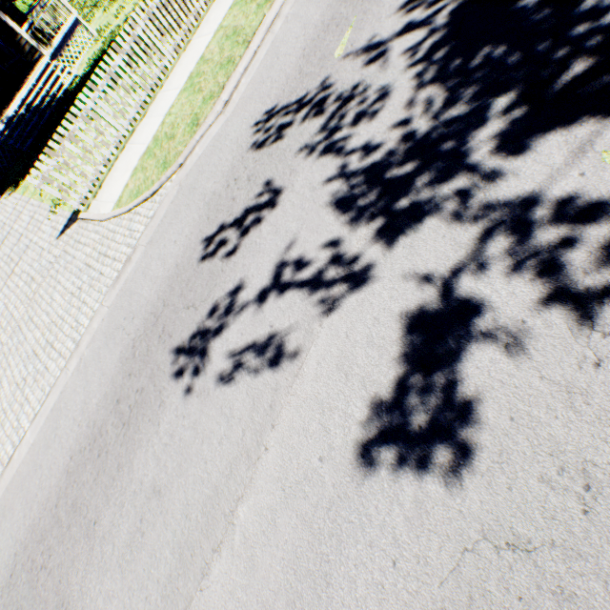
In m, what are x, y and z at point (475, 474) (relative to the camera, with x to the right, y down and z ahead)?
(1.31, 1.30, 2.34)

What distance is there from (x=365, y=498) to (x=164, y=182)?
661cm

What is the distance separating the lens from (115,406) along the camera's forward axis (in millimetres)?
4652

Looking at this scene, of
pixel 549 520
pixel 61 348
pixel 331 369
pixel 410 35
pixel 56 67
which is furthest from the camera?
pixel 56 67

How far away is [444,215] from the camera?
3188 millimetres

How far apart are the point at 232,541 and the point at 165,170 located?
21.7 ft

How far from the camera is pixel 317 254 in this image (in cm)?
380

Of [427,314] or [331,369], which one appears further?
[331,369]

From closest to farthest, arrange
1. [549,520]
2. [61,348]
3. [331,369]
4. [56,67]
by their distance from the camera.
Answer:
[549,520], [331,369], [61,348], [56,67]

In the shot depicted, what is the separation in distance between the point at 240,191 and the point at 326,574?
16.4 ft

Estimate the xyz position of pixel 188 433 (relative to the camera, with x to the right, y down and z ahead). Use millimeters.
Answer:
(-1459, 1602, 3811)

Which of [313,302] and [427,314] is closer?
[427,314]

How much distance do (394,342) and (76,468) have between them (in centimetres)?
506

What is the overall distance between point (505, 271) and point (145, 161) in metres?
7.65

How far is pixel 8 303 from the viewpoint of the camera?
8.48 meters

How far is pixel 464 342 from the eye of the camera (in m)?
2.69

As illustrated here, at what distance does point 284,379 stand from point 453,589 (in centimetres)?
215

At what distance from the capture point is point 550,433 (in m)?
2.22

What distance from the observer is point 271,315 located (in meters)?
3.83

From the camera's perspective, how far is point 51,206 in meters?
9.49

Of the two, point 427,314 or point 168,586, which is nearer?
point 427,314

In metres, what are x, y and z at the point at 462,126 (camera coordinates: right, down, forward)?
(1.79, -2.02, 3.46)

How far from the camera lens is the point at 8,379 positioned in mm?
6680
